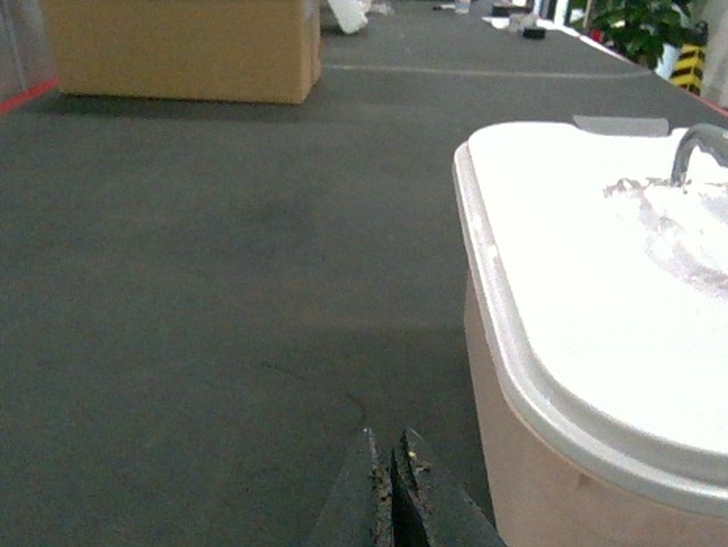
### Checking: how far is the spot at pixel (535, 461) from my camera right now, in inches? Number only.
9.6

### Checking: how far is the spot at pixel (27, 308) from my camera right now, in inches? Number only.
20.4

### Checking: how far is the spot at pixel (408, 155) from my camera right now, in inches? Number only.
35.9

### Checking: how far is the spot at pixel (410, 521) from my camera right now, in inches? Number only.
3.1

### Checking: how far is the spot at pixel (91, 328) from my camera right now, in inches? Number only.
19.5

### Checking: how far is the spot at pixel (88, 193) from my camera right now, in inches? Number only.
29.7

